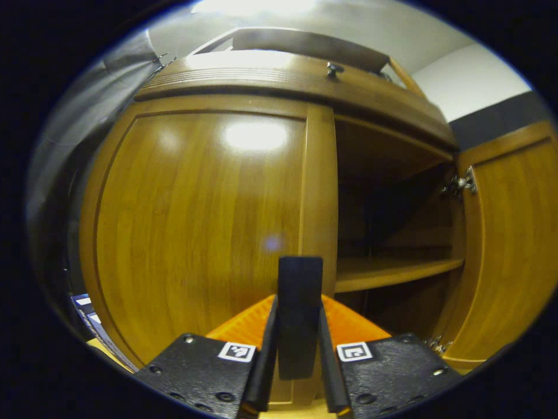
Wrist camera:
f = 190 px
Checking point column 253, row 84 against the dark upright handle at pixel column 300, row 308, the farther from the camera turns out to be point column 253, row 84.
For point column 209, row 223 versus point column 265, row 84, closer to the camera is point column 209, row 223.
From the camera's viewpoint, the closer of point column 308, row 272 and point column 342, row 114 is point column 308, row 272.
As the crow flies, point column 209, row 223 to the dark upright handle at pixel column 300, row 308 is 9.9 cm.
The distance from the camera to point column 151, row 174 is 14.1 cm.
Along the camera's viewing axis, point column 221, row 251 is 13.9 cm out.
